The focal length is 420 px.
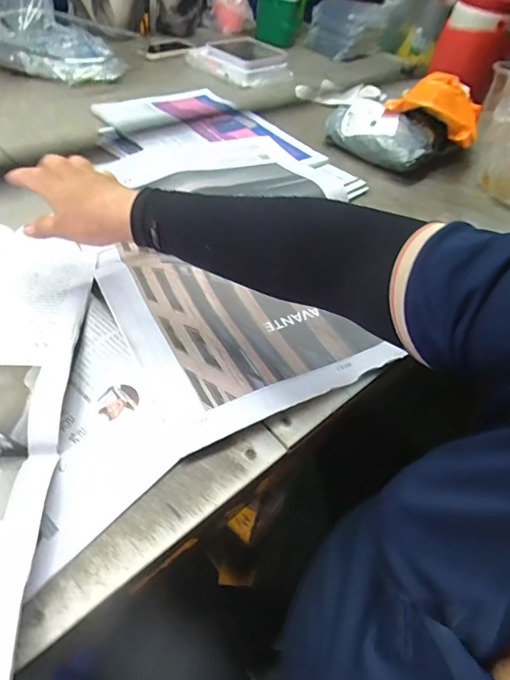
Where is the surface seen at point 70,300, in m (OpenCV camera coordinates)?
(-0.198, -0.042, 0.449)

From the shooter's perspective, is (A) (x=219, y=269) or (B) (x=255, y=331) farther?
(B) (x=255, y=331)

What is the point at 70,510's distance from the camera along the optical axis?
0.327m

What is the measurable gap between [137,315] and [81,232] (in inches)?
4.22

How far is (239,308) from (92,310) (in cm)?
16.2

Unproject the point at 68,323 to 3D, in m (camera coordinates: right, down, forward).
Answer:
(-0.189, -0.017, 0.423)

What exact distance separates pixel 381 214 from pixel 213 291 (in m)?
0.220

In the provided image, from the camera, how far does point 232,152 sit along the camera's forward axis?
0.756m

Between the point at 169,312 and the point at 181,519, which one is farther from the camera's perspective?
the point at 169,312

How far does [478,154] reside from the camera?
2.565 ft

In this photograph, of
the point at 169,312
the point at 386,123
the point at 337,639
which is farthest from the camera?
the point at 386,123

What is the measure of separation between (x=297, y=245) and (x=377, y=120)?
1.793 ft

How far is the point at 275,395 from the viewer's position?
1.315 feet

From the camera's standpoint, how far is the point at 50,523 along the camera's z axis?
12.56 inches

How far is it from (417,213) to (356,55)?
0.795 meters

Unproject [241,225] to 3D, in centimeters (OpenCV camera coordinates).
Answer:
(-1.2, -10.2, 37.1)

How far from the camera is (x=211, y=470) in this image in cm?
36.0

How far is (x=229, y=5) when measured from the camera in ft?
3.992

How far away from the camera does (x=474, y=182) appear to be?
783 mm

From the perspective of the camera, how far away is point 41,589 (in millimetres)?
293

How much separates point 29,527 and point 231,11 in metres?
1.439

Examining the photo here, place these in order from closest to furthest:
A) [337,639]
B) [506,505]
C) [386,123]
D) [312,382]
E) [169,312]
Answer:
[506,505] < [337,639] < [312,382] < [169,312] < [386,123]

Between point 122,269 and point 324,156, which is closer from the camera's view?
point 122,269
